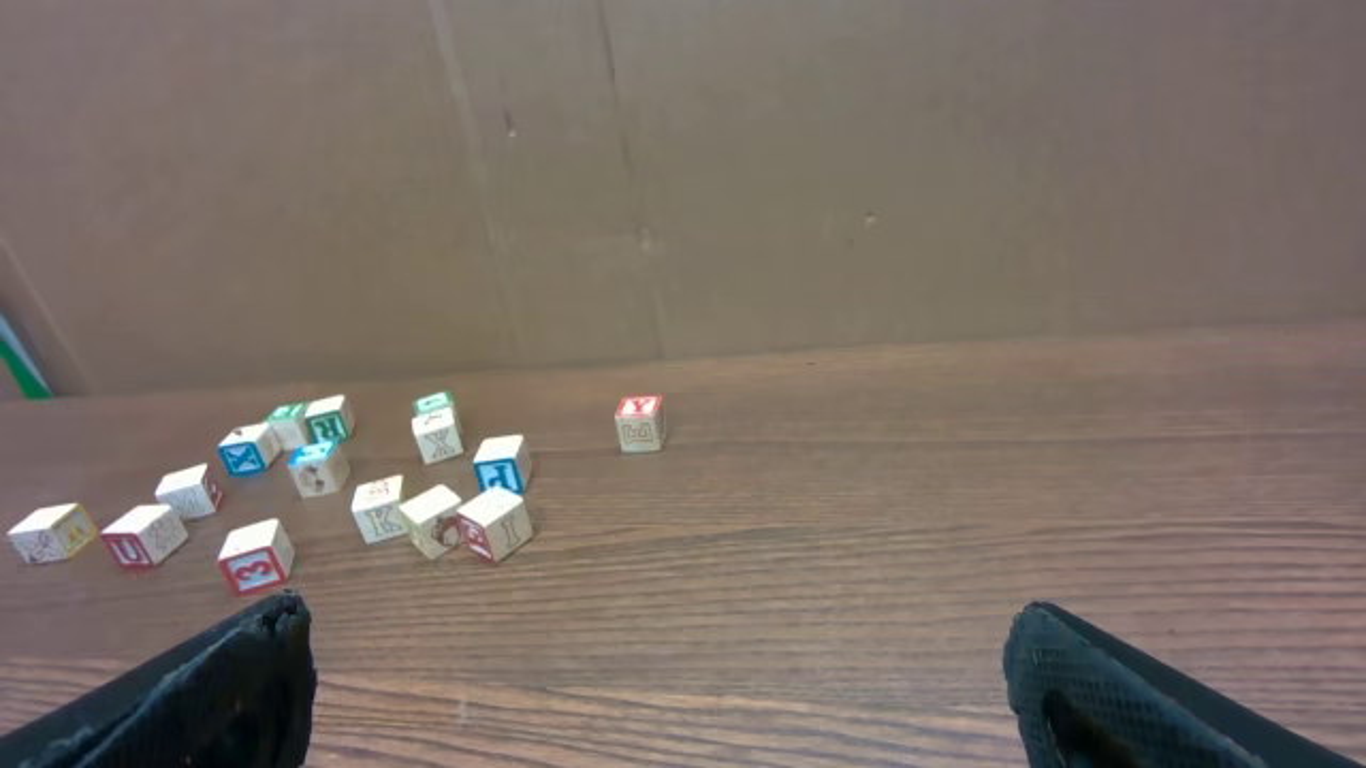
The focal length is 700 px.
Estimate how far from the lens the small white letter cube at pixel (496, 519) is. About 41.0 cm from the camera.
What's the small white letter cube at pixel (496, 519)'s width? The small white letter cube at pixel (496, 519): about 4.4 cm.
